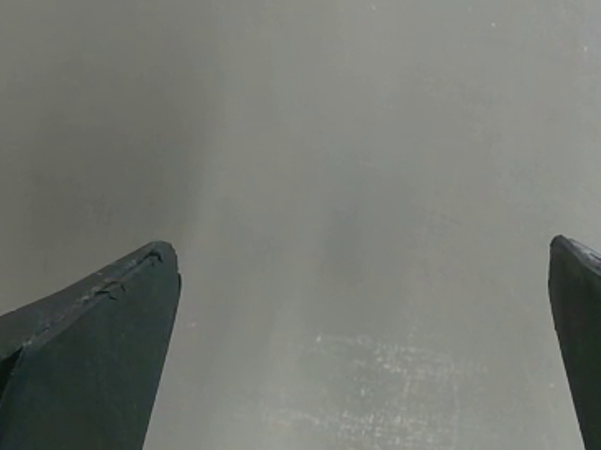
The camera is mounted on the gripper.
Operator: distance from camera to the spot at pixel <264, 404>? (in m)
Robot: 0.267
Operator: i need the depth for the spot at pixel <86, 323>
(in m)
Robot: 0.106
Operator: Quick one: depth of the spot at pixel <264, 368>? (in m)
Robot: 0.268
Operator: Could you estimate how far the spot at pixel <134, 394> is from the camera? (in m)
Robot: 0.128
Operator: What's the z-distance of the spot at pixel <68, 263> from the camera? (in m)
Robot: 0.251
Operator: What's the depth of the spot at pixel <322, 48> in this frame? (in m)
Robot: 0.286
Operator: Camera distance of the spot at pixel <136, 103>? (in m)
Robot: 0.262
